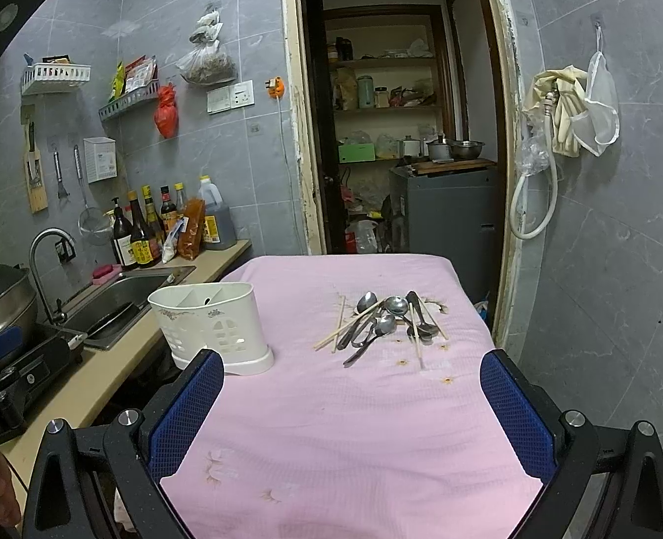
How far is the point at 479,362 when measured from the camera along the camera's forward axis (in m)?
0.381

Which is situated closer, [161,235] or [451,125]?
[161,235]

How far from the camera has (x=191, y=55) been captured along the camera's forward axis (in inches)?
28.42

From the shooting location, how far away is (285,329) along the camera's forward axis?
0.531m

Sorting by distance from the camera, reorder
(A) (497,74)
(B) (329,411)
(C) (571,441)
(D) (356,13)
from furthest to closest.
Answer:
1. (D) (356,13)
2. (A) (497,74)
3. (B) (329,411)
4. (C) (571,441)

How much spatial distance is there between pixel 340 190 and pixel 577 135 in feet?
4.627

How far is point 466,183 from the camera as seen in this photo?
1230 millimetres

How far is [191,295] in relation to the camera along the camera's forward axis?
0.455 meters

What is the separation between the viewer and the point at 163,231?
1003 mm

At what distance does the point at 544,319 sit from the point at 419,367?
0.834 m

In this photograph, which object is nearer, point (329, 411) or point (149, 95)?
point (329, 411)

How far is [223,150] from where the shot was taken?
0.932 m

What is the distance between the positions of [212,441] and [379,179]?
2.087 m

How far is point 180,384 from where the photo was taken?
0.083 metres

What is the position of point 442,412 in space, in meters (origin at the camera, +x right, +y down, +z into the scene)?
(0.128, 0.169, 0.314)

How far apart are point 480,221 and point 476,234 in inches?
2.58

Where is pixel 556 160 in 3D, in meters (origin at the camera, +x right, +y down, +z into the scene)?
(0.650, -0.319, 0.664)

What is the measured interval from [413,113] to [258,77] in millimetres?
1537

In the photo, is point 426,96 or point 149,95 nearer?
point 149,95

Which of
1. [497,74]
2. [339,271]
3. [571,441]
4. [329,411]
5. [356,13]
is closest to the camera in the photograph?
[571,441]

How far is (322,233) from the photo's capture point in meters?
1.053

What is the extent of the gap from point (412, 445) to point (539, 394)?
0.260 m

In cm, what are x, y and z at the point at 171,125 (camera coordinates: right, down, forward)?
(-55.8, -48.7, 85.8)
